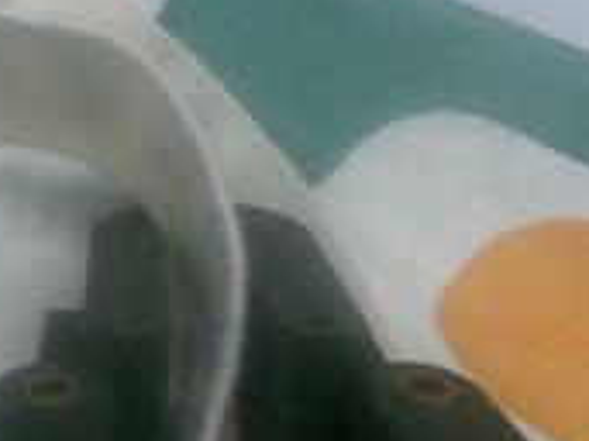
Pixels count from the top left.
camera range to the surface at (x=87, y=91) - 9.6 centimetres
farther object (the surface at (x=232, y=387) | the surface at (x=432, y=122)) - The surface at (x=432, y=122)
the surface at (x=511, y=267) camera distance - 15.3 centimetres
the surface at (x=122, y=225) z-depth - 10.1 centimetres
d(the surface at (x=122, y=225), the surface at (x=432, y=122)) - 9.1 centimetres
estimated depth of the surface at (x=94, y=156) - 10.4 centimetres
